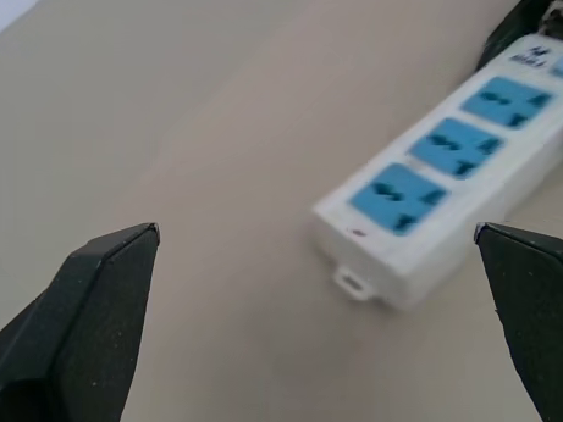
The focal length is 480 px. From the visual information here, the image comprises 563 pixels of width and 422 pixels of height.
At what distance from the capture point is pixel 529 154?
0.751 feet

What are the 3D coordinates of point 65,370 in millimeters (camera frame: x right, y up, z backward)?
(-27, -20, -60)

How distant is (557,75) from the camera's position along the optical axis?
0.814 feet

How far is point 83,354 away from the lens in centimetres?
6.4

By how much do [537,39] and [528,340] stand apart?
24.2 cm

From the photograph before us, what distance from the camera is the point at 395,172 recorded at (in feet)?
0.787

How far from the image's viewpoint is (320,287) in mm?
260

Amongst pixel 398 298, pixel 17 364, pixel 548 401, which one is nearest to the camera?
pixel 17 364

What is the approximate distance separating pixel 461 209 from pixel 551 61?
0.107 meters

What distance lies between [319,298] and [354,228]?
1.98 inches

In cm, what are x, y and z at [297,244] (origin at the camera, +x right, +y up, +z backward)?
(0.9, -1.9, -28.0)

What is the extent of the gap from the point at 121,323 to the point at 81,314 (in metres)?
0.015

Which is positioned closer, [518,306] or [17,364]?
[17,364]

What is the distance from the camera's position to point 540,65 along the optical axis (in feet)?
0.841

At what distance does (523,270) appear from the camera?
86 millimetres

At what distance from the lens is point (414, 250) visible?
21.1cm

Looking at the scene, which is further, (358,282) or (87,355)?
(358,282)

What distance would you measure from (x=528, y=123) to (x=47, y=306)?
9.20 inches

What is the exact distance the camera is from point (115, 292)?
0.249ft

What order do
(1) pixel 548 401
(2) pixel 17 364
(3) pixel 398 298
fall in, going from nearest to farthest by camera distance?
(2) pixel 17 364
(1) pixel 548 401
(3) pixel 398 298

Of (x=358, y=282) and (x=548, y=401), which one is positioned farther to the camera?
(x=358, y=282)

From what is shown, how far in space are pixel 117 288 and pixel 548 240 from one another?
0.073 meters

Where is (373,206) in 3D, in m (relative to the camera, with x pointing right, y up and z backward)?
(0.043, 0.002, -0.231)
